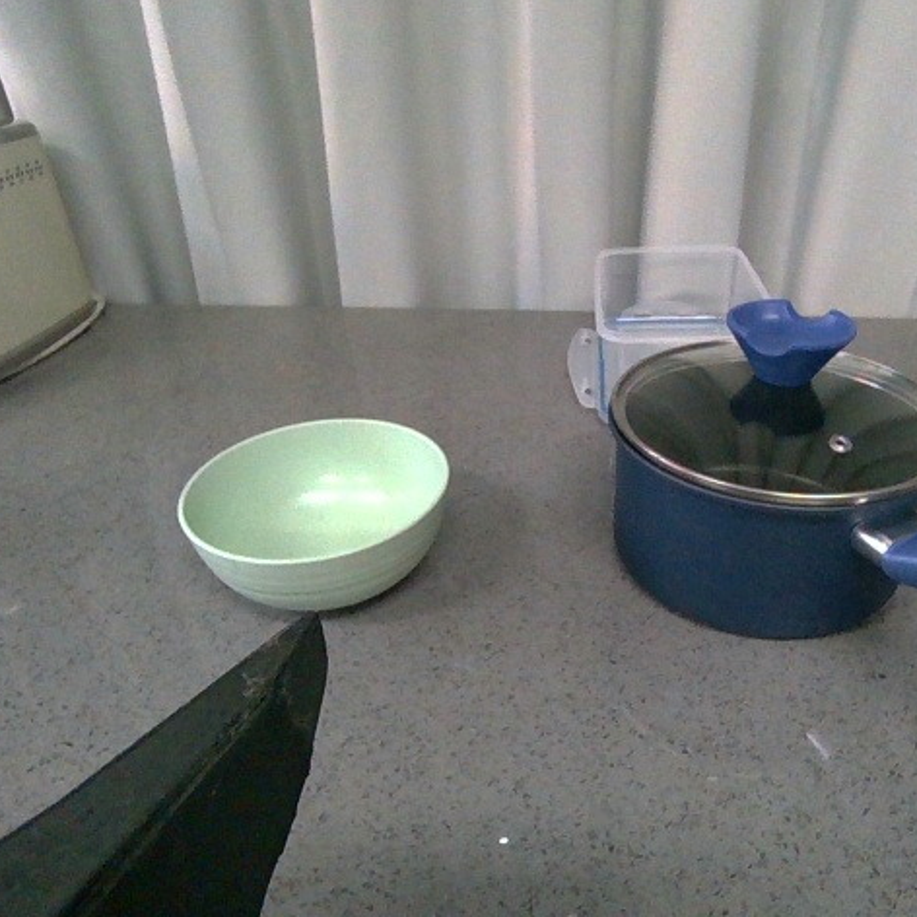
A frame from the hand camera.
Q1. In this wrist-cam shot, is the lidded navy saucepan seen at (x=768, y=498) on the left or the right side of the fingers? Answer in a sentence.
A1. The side of the gripper that the lidded navy saucepan seen at (x=768, y=498) is on is the right.

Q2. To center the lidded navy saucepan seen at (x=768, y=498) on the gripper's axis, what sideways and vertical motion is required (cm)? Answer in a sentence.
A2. In the tool frame, pointing the fingers straight at the lidded navy saucepan seen at (x=768, y=498) calls for a shift of 7.8 cm right and 10.9 cm down.

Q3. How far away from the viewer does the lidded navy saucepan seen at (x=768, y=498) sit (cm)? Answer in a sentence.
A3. The camera is separated from the lidded navy saucepan seen at (x=768, y=498) by 32.8 cm.

